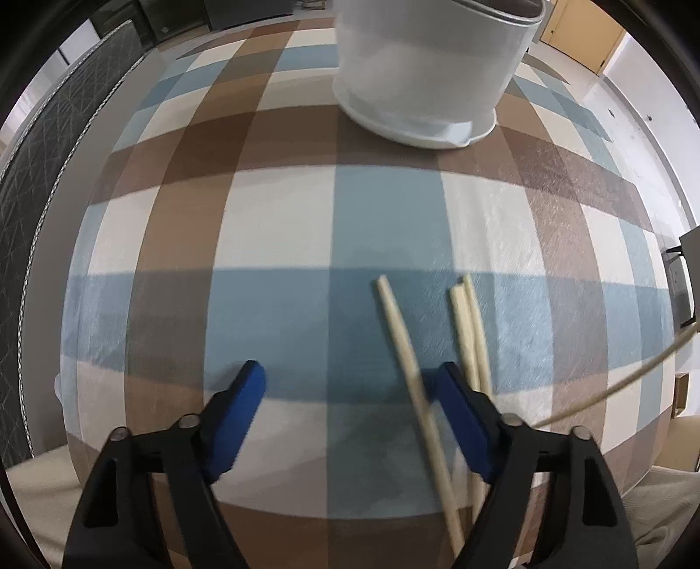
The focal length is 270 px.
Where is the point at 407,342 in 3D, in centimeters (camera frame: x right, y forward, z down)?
(2.7, 12.2, 2.0)

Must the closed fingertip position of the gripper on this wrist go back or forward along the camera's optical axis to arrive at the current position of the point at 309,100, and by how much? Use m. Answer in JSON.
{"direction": "forward", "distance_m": 0.029}

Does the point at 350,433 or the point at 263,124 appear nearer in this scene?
the point at 350,433

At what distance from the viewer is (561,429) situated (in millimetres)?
110

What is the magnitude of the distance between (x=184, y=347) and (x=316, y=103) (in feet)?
0.597

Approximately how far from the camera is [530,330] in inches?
4.83

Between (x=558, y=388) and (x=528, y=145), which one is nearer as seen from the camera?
(x=558, y=388)

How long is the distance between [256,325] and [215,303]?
0.085 feet

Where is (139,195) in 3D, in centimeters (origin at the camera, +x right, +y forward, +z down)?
(-15.4, 14.3, -7.6)

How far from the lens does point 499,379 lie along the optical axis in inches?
4.62

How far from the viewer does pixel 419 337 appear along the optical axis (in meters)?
0.123

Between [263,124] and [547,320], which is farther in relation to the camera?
[263,124]

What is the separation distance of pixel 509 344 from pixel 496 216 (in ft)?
0.244

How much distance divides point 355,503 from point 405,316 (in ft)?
0.317

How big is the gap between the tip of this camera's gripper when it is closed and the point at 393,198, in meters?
0.093

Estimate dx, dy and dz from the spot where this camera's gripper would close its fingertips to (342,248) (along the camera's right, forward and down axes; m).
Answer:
(-0.003, 0.001, -0.059)

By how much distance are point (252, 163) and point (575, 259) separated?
22.0 cm

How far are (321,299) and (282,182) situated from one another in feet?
0.239

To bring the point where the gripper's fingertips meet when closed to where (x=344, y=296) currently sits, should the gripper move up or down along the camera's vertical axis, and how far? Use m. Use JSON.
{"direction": "up", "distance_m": 0.036}

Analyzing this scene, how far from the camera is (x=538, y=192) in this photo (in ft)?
0.469

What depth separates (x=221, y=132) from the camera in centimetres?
15.3

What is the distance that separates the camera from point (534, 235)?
0.135 meters

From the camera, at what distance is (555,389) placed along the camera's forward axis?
115 mm

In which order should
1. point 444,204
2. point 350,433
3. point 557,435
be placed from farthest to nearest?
point 444,204, point 350,433, point 557,435

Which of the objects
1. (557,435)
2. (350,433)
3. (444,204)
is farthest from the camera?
(444,204)

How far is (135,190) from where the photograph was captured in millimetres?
144

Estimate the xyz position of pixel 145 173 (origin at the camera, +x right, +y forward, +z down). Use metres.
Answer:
(-0.157, 0.147, -0.097)
